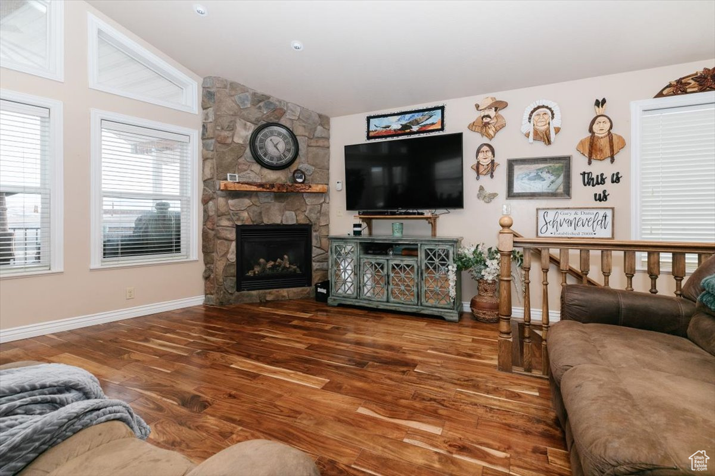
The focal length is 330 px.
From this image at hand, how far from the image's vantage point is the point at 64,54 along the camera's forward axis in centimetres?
304

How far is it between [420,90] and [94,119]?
3366 mm

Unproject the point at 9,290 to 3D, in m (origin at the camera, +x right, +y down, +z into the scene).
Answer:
(-2.98, 0.45, 2.84)

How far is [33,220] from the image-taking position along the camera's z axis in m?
2.99

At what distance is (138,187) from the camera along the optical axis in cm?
365

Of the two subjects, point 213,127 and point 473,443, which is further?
point 213,127

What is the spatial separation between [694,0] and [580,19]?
0.71 meters

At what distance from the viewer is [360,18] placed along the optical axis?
2.90 meters

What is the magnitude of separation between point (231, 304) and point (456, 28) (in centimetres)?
372

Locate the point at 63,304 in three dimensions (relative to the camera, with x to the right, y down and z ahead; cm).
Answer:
(-275, 62, 311)

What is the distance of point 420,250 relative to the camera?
3.60 metres

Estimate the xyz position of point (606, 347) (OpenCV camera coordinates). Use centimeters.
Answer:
(109, 48, 146)

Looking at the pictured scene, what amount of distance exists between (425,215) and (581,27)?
2110 millimetres

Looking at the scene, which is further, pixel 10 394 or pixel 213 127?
pixel 213 127

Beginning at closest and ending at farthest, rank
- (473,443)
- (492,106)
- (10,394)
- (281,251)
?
1. (10,394)
2. (473,443)
3. (492,106)
4. (281,251)

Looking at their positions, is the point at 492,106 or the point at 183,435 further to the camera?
the point at 492,106

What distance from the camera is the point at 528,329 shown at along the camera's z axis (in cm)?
229

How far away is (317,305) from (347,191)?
1487 mm

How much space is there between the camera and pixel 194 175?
3979 mm

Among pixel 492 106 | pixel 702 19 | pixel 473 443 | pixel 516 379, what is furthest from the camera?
pixel 492 106

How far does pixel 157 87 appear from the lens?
12.3ft

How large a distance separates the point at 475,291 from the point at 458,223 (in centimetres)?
81

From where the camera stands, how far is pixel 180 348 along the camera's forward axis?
104 inches
